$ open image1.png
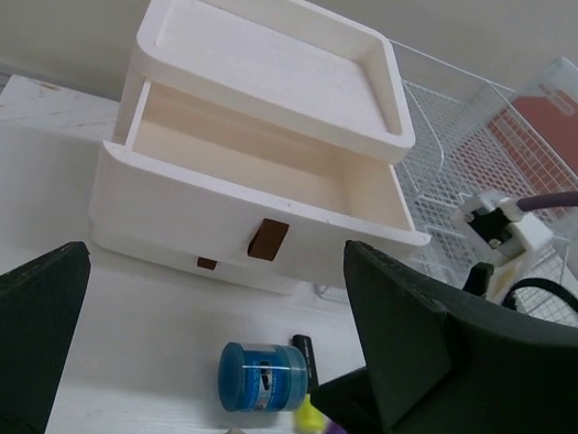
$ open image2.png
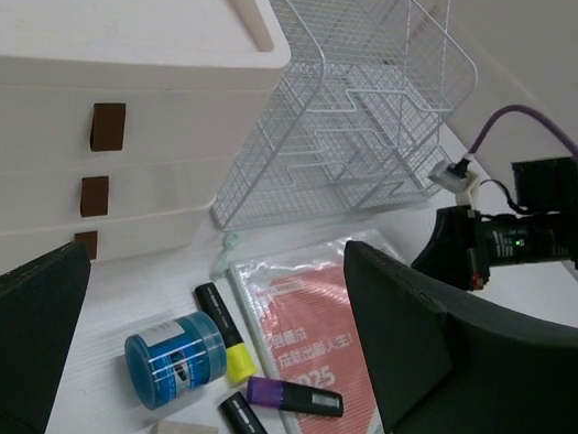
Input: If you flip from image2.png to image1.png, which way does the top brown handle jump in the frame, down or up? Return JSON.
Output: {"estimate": "down"}
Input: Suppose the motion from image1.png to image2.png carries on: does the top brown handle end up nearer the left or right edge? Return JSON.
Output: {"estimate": "left"}
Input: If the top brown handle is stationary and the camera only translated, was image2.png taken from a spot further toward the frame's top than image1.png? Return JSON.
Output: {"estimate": "no"}
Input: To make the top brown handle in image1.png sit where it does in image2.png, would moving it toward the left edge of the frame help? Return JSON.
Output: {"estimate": "yes"}
